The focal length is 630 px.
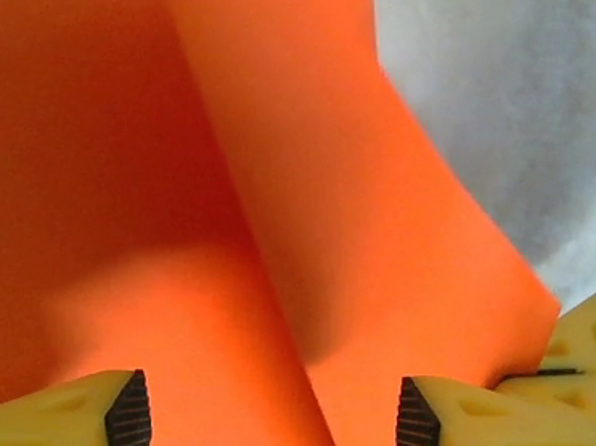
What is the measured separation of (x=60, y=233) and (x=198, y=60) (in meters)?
0.04

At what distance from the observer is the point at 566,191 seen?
0.759 ft

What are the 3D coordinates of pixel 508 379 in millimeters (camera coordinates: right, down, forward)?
(43, 32, 135)

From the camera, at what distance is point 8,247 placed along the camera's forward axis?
0.295 feet

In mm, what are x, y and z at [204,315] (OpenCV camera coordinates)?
(-17, 17, 119)

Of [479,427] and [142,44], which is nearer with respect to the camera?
[479,427]

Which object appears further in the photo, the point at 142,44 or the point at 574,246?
the point at 574,246

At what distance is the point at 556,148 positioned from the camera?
0.719 ft

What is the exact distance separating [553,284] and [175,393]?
168 mm

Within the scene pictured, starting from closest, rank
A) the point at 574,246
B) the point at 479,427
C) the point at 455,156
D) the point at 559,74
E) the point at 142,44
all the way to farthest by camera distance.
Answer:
the point at 479,427 < the point at 142,44 < the point at 455,156 < the point at 559,74 < the point at 574,246

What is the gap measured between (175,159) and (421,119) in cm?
7.4

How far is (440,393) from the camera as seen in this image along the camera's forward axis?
0.279 ft

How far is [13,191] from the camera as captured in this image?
0.09 m

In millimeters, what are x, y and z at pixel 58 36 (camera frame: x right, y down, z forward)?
(-35, -27, 89)

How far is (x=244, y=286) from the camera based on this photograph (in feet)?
0.41

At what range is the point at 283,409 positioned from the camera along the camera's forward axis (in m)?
0.14

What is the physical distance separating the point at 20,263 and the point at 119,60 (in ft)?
0.11

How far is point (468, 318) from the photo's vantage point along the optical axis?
12.6 centimetres

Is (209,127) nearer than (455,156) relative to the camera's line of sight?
Yes

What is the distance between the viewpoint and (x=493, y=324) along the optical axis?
129 millimetres

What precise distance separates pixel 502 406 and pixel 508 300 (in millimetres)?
48

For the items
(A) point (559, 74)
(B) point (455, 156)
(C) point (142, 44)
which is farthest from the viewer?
(A) point (559, 74)

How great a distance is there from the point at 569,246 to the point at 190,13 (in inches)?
7.53
